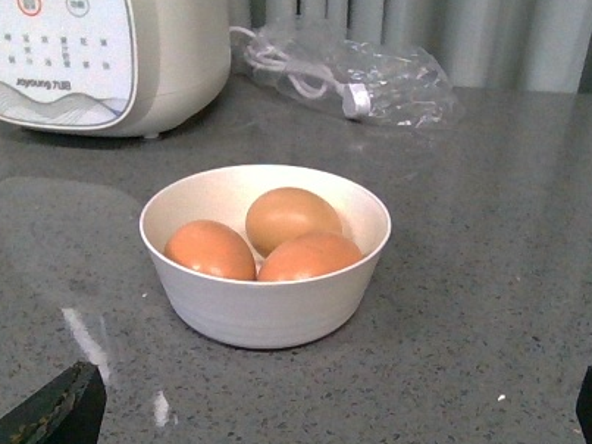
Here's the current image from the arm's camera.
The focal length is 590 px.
Compared with the fingertips, the round white bowl @ x=263, y=302 sits off to the side by 1.6 centimetres to the left.
